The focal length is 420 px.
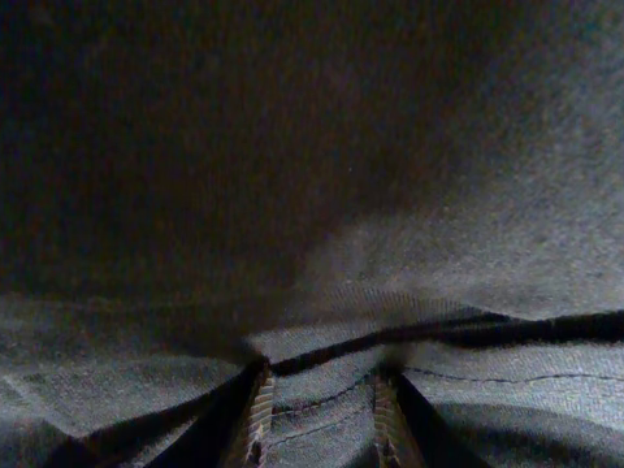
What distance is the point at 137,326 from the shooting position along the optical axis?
0.315 ft

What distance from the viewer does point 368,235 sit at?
83mm

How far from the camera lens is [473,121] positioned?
72mm

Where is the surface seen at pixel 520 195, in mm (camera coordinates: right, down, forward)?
(39, -7, 78)

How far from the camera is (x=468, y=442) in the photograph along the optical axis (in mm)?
113

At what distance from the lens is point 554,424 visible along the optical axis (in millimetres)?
110

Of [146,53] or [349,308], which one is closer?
[146,53]

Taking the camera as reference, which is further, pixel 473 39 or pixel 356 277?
pixel 356 277

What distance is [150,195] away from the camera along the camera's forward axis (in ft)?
0.261

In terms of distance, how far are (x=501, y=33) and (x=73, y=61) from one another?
6.7 cm

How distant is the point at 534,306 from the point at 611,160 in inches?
1.38

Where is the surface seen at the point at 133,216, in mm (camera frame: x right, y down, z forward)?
(-34, -3, 82)

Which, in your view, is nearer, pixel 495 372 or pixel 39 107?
pixel 39 107

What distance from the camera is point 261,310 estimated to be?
92 millimetres

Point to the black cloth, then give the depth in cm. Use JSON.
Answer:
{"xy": [429, 155], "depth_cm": 7.5}

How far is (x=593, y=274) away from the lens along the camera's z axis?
86 millimetres

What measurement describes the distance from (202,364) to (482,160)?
7.7cm

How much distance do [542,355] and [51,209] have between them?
110 mm
